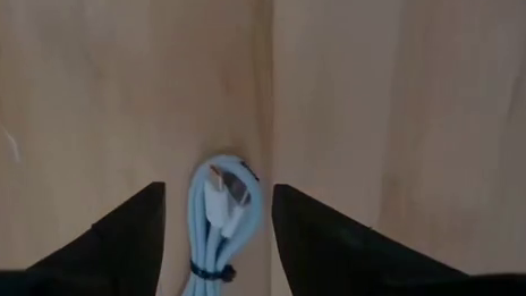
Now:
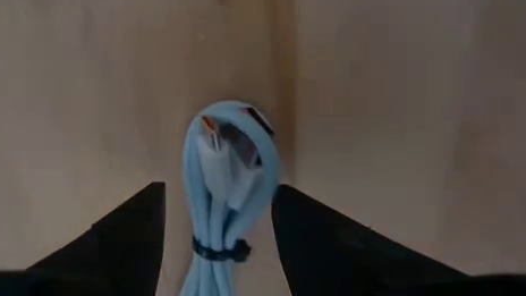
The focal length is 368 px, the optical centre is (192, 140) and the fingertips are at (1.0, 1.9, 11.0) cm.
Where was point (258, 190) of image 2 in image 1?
[246, 222]
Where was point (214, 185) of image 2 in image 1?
[214, 218]
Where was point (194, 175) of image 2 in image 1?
[197, 208]
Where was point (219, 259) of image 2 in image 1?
[211, 278]
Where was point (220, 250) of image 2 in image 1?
[212, 272]
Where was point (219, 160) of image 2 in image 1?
[219, 198]
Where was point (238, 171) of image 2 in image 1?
[232, 208]
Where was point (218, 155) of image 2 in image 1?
[219, 194]
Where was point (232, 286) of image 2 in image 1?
out of view
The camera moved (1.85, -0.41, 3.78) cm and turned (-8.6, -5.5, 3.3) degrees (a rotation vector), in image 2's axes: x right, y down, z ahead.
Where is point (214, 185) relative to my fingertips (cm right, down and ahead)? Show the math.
In image 1: (214, 218)
Lens distortion: small
With the camera's turn undone = (214, 218) rotated by (8.6, 5.5, -3.3) degrees = (252, 160)
Disparity in x = 252 - 214 = 38 px
Pixels from centre = 252 - 192 = 60 px
Depth = (focal length * move right - pixels from centre * move ahead) / disparity = (368 * 1.85 - 60 * 3.78) / 38 = (680.8 - 226.8) / 38 = 454 / 38 = 11.9 cm
Right of the camera = (x - centre x) * depth / focal length = (214 - 192) * 11.9 / 368 = 0.7 cm
Down from the camera = (y - centre y) * depth / focal length = (185 - 140) * 11.9 / 368 = 1.5 cm
From the fingertips = (right, down, depth) - fingertips = (0.7, 1.5, 11.9) - (1.0, 1.9, 11.0) = (-0.3, -0.4, 0.9) cm
Would the fingertips close on that exact spot? maybe
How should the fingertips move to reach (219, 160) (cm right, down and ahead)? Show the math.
In image 1: (219, 198)
Lens distortion: small
With the camera's turn undone = (219, 198) rotated by (8.6, 5.5, -3.3) degrees = (256, 140)
Disparity in x = 256 - 219 = 37 px
Pixels from centre = 256 - 192 = 64 px
Depth = (focal length * move right - pixels from centre * move ahead) / disparity = (368 * 1.85 - 64 * 3.78) / 37 = (680.8 - 241.92) / 37 = 438.88 / 37 = 11.9 cm
Right of the camera = (x - centre x) * depth / focal length = (219 - 192) * 11.9 / 368 = 0.9 cm
Down from the camera = (y - centre y) * depth / focal length = (160 - 140) * 11.9 / 368 = 0.6 cm
From the fingertips = (right, down, depth) - fingertips = (0.9, 0.6, 11.9) - (1.0, 1.9, 11.0) = (-0.1, -1.3, 0.9) cm
Would the fingertips close on that exact spot? maybe
